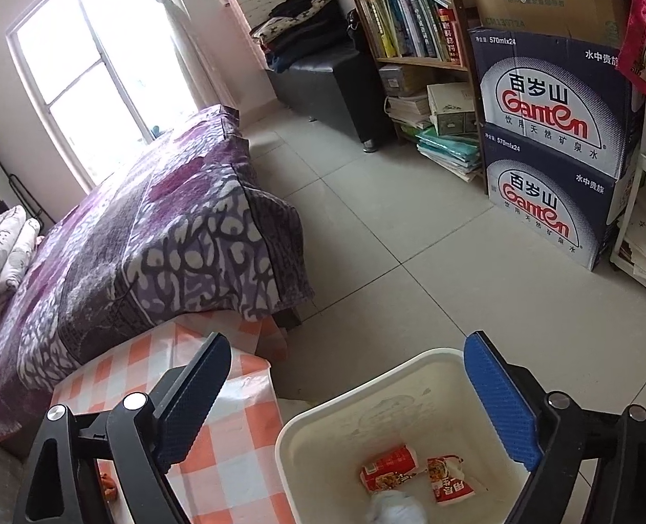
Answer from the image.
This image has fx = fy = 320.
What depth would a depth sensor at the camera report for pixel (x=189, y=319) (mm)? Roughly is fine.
~535 millimeters

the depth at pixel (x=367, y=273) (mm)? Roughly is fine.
~772 millimeters

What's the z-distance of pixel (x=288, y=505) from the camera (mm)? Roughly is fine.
~236 millimeters

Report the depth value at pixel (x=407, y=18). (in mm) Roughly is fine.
~693 millimeters

